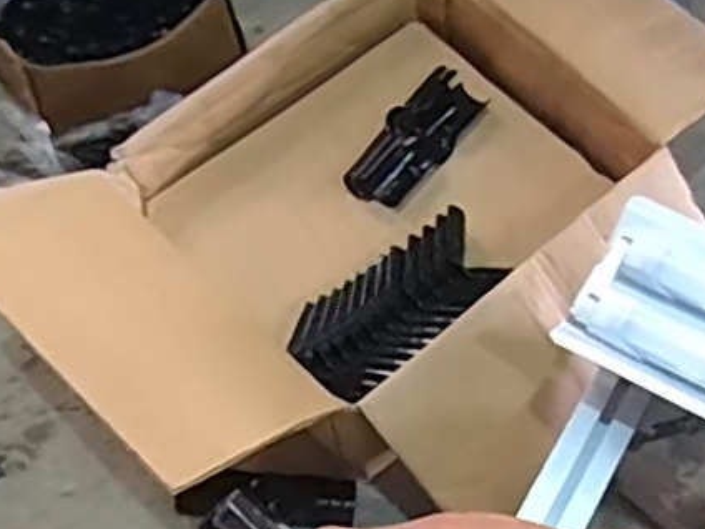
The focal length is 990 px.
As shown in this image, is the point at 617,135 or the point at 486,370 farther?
the point at 617,135

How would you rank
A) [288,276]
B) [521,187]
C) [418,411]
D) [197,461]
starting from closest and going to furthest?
[197,461] < [418,411] < [288,276] < [521,187]

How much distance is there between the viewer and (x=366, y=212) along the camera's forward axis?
79.2cm

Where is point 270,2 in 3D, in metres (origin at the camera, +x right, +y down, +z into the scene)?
(-0.086, -0.287, 1.153)

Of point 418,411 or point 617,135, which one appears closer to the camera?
point 418,411

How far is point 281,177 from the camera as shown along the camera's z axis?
82.7 centimetres

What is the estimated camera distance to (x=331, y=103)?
89.3 centimetres

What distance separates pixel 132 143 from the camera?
797 millimetres

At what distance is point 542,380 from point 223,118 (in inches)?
13.34

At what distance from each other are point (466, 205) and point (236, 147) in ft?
0.664

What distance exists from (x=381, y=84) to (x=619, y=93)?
217 mm

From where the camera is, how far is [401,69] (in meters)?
0.893

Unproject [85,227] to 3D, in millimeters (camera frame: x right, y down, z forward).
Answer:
(-180, -23, 717)

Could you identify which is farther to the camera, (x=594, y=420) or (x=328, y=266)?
(x=328, y=266)

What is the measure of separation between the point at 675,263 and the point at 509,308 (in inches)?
5.03

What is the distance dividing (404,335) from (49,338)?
0.232 metres

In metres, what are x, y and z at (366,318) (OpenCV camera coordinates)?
(0.011, 0.039, 0.711)

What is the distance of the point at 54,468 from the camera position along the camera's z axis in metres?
0.788

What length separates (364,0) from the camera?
0.869 metres

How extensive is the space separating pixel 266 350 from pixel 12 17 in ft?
1.551

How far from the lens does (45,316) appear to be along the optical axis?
63.1cm

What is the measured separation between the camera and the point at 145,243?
28.61 inches

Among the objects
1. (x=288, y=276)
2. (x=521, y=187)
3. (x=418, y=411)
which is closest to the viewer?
(x=418, y=411)
